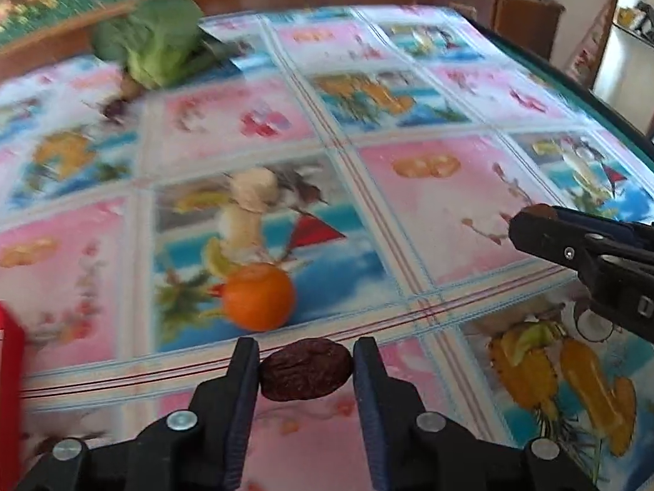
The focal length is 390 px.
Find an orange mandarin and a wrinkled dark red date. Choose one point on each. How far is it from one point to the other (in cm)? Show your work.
Orange mandarin: pixel (259, 296), depth ≈ 15.9 cm
Wrinkled dark red date: pixel (304, 378), depth ≈ 11.6 cm
Gap across the image ≈ 2.8 cm
Depth gap = 15.9 - 11.6 = 4.3 cm
Total distance = sqrt(gap across the image^2 + depth gap^2) = sqrt(2.8^2 + 4.3^2) = 5.1 cm
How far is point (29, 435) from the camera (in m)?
0.132
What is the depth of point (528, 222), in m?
0.150
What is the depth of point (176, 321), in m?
0.177
